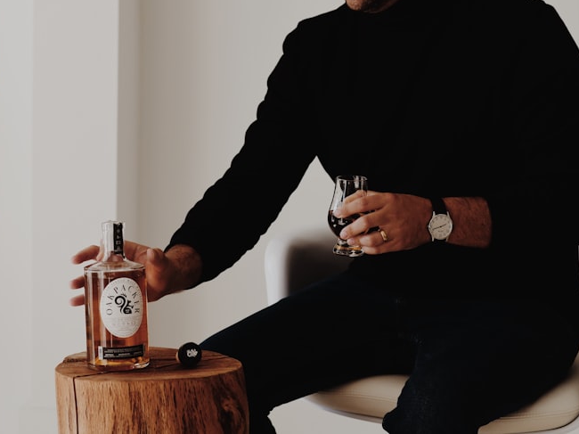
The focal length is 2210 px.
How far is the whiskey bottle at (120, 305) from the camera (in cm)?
300.0
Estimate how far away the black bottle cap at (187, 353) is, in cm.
306.2
